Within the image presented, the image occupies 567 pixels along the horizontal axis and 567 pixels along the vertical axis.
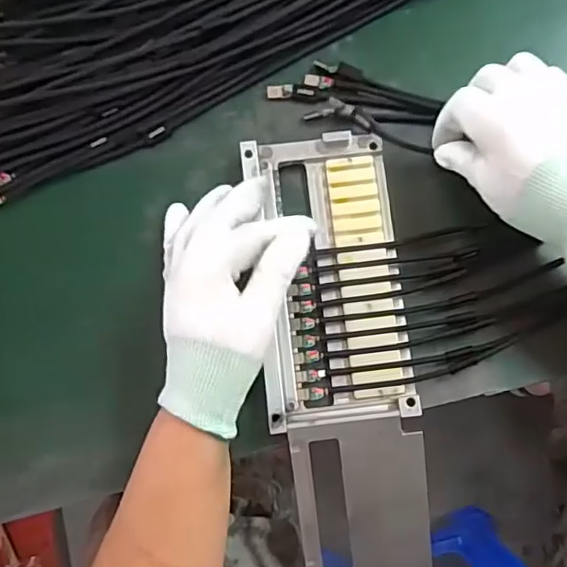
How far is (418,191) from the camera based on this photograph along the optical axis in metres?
0.415

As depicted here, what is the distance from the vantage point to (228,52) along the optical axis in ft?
1.462

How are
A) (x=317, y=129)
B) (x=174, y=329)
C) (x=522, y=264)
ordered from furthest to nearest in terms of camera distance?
1. (x=317, y=129)
2. (x=522, y=264)
3. (x=174, y=329)

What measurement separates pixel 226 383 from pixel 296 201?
0.501ft

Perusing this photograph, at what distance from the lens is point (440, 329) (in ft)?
1.251

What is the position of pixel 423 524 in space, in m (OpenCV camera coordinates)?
(0.097, 0.167, 0.370)

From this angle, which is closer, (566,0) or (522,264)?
(522,264)

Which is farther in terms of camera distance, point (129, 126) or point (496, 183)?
point (129, 126)

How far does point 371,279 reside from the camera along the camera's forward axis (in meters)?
0.395

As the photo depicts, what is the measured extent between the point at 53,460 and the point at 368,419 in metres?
0.221

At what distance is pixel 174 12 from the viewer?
45.4 centimetres

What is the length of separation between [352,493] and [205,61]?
1.058 ft

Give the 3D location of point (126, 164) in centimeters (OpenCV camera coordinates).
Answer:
(-11.0, -8.1, 44.2)

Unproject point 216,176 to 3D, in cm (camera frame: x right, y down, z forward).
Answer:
(-4.6, -7.5, 44.3)

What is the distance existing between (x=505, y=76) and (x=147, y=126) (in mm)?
247

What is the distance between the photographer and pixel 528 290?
0.373 metres

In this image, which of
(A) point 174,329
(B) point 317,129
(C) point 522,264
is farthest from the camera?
(B) point 317,129

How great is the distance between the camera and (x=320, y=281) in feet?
1.312

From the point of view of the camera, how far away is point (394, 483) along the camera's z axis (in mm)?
368

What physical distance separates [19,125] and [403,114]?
0.882 feet

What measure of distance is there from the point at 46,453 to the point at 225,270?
0.621 feet

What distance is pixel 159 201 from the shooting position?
0.440 m

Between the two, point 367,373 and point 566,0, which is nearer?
point 367,373
